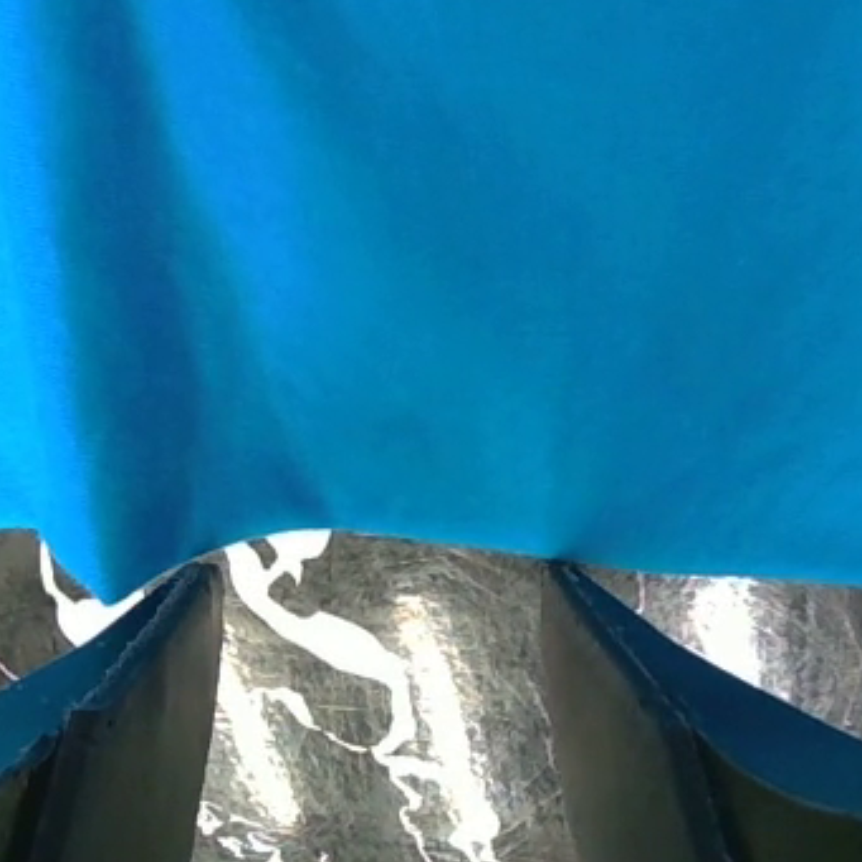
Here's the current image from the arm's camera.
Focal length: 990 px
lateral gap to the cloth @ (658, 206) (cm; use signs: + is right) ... +3.3
